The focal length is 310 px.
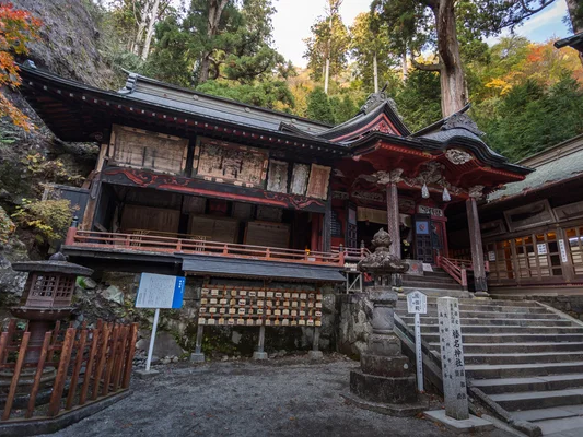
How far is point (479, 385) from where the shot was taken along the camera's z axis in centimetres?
505

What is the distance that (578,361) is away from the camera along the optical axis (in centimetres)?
663

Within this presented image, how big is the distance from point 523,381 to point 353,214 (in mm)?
8237

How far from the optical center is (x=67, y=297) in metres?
5.39

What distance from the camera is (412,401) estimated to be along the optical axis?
476 cm

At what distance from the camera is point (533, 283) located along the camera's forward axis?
36.8 feet

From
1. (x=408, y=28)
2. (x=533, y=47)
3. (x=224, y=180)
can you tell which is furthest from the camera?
(x=533, y=47)

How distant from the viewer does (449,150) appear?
1095 cm

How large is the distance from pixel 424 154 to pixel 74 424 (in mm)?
10904

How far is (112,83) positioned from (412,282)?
1893 centimetres

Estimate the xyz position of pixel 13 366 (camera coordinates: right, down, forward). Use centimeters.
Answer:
(-349, 187, 408)

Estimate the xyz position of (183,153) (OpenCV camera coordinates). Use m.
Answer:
(-3.38, -2.04, 9.93)

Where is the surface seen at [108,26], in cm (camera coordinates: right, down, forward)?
(-1287, -1357, 2261)

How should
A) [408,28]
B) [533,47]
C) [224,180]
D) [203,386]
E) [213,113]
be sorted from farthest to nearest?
[533,47], [408,28], [213,113], [224,180], [203,386]

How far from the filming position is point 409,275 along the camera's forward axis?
11174 mm

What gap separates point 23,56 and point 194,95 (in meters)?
6.20

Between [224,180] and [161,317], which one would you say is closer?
[161,317]

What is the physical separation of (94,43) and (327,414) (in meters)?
23.0

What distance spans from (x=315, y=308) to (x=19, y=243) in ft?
25.1

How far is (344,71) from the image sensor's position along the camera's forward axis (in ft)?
117

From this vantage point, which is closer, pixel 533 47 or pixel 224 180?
pixel 224 180

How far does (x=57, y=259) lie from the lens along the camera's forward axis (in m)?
5.37

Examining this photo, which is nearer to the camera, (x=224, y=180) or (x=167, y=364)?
(x=167, y=364)
